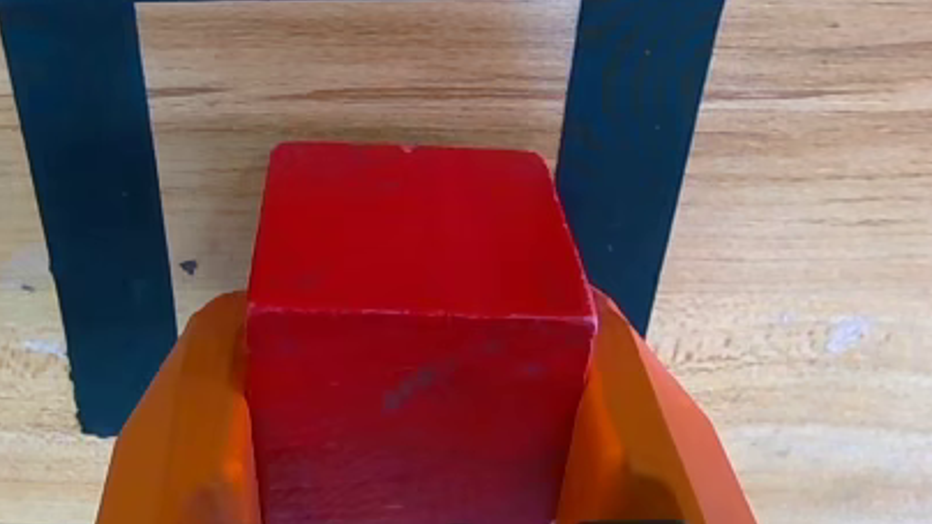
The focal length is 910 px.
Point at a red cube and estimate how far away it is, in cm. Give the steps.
Location: (418, 296)
Edge pixels: (246, 338), (590, 351)
Apparent size = √((590 − 246)² + (351 − 338)²) = 344 px
Actual size ≈ 4.0 cm
Depth = focal length × actual size / apparent size = 910 × 4.0 / 344 = 10.6 cm
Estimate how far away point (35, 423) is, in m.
0.172
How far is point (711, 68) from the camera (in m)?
0.131
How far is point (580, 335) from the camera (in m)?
0.104
